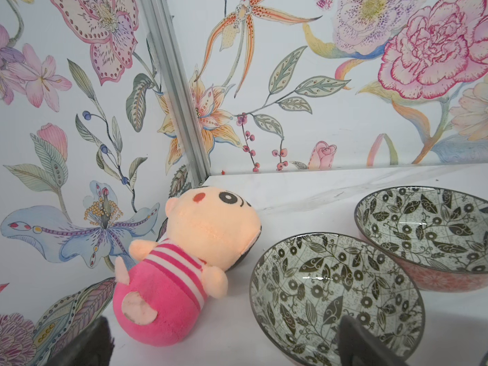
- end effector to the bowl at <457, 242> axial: 11.9 cm
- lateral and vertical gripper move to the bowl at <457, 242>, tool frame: 22.9 cm right; 4.9 cm down
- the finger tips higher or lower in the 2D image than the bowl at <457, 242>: lower
